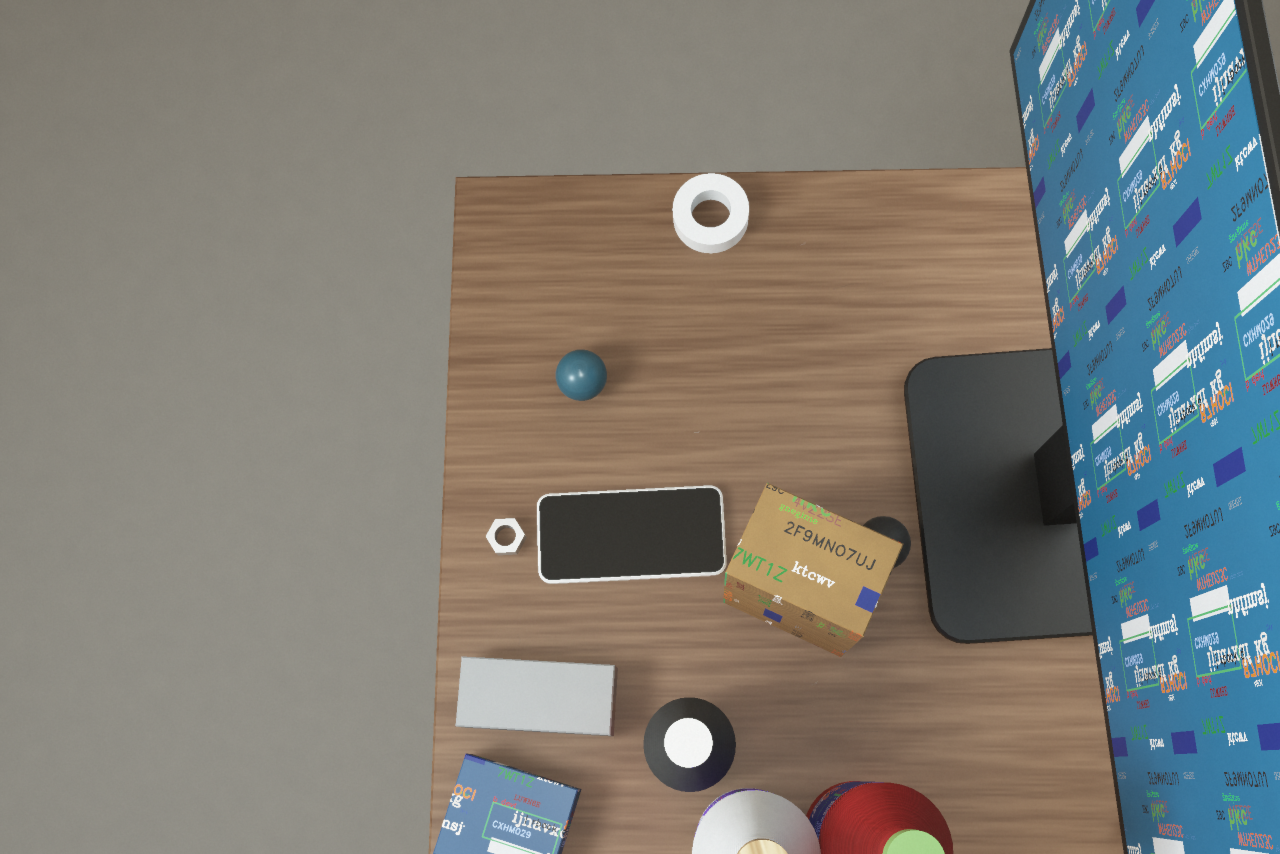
How far does point [1157, 225] lie from the point of view of this shot (m)? Digits only. -> 0.712
Say whether the bottle at [689, 744] is located less than 1 m from the camera that shot this. -> yes
Point [1066, 641] nearer to the lens than point [1138, 20]? -> no
Find the distance between the monitor at [1139, 411] and the camera. [m] Digits only. -> 0.762
Guess how far the phone at [631, 534] is from the lens. [m] Digits only. -> 1.044
Find the depth of the block at [537, 696]. [m] Digits only. -> 0.993
Between point [1004, 93] and point [738, 198], what's closest to the camera? -> point [738, 198]
Tell me the distance from the viewpoint to point [1234, 376]. [m] Digits only. -> 0.627
